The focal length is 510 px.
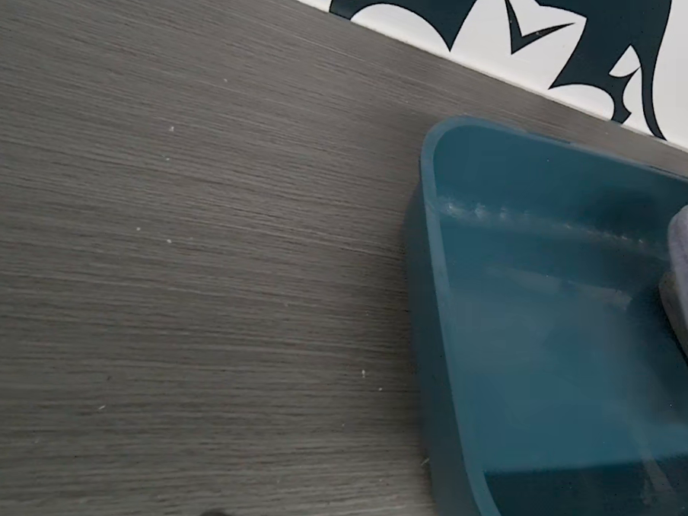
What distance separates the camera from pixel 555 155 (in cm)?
33.7

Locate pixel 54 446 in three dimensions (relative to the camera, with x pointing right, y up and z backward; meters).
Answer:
(-0.111, -0.071, -0.239)

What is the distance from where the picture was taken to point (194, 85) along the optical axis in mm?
365

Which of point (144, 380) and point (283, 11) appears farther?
point (283, 11)

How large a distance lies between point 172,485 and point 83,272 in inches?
4.14

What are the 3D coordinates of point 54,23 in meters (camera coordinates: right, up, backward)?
(-0.165, 0.132, -0.356)

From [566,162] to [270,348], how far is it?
23.0 cm

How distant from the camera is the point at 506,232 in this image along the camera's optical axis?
0.37m

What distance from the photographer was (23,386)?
248mm

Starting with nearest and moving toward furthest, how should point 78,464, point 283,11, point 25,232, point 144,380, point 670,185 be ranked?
point 78,464, point 144,380, point 25,232, point 670,185, point 283,11

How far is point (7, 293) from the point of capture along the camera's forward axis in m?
0.27

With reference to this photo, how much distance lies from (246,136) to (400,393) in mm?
184

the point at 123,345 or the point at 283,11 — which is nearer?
the point at 123,345

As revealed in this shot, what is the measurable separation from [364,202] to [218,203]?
92mm

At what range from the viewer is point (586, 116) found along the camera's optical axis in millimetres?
510

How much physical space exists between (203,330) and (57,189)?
0.326 ft

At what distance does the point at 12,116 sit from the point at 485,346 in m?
0.28

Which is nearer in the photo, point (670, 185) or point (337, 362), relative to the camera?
point (337, 362)

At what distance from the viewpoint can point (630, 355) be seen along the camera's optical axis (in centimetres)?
34.7

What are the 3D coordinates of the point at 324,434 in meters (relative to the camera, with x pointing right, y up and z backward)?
(-0.007, -0.083, -0.268)

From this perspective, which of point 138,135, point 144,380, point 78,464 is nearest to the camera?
point 78,464

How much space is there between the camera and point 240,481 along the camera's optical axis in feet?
0.82

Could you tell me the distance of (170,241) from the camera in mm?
301
